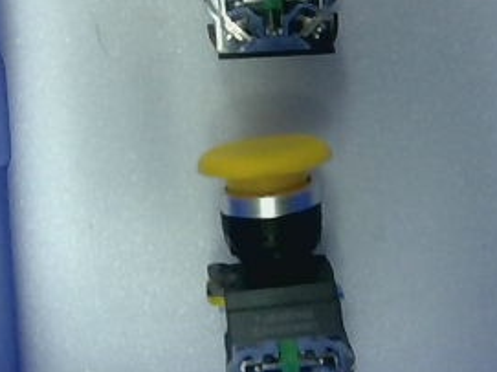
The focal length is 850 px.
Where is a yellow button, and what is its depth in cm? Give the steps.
Location: (266, 164)
Edges: (202, 172), (327, 160)
Apparent span = √((327 - 202)² + (172 - 160)²) = 126 px
Real span ≈ 3.5 cm
Distance = focal length · real span / apparent span = 850 · 3.5 / 126 = 23.6 cm
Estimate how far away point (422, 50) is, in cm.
25.7
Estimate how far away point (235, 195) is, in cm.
23.7
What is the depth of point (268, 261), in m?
0.24
